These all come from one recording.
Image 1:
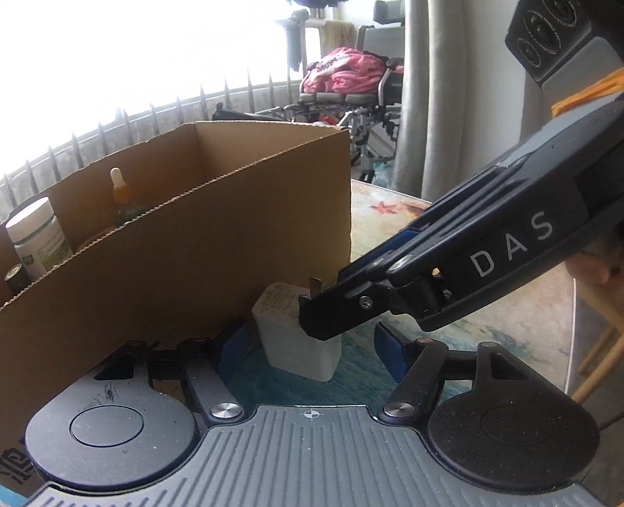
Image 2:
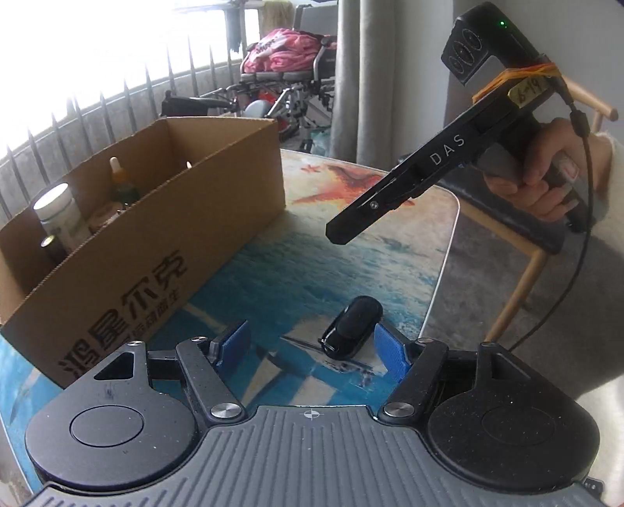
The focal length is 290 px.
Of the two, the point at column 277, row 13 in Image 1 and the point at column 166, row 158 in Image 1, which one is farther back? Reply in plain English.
Between the point at column 166, row 158 in Image 1 and the point at column 277, row 13 in Image 1, the one that lies farther from the camera is the point at column 277, row 13 in Image 1.
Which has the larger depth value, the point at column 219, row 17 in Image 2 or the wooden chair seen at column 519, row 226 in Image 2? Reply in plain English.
When the point at column 219, row 17 in Image 2 and the wooden chair seen at column 519, row 226 in Image 2 are compared by camera distance, the farther is the point at column 219, row 17 in Image 2.
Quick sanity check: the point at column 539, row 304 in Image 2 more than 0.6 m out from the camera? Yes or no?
yes
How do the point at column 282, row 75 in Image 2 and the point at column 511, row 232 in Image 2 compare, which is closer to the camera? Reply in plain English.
The point at column 282, row 75 in Image 2 and the point at column 511, row 232 in Image 2 differ in depth, and the closer of them is the point at column 511, row 232 in Image 2.
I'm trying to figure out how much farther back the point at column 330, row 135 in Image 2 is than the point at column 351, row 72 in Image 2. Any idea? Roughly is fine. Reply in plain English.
Along the optical axis, the point at column 330, row 135 in Image 2 is offset behind the point at column 351, row 72 in Image 2 by 0.26 m.
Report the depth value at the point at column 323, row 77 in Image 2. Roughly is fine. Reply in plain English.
The estimated depth of the point at column 323, row 77 in Image 2 from the camera is 1.17 m.
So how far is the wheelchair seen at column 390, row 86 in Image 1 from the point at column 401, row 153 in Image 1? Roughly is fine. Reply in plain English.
From the wheelchair seen at column 390, row 86 in Image 1 to the point at column 401, row 153 in Image 1 it is 0.31 m.
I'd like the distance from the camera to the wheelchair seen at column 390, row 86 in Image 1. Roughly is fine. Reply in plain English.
Seen from the camera, the wheelchair seen at column 390, row 86 in Image 1 lies at a depth of 1.09 m.
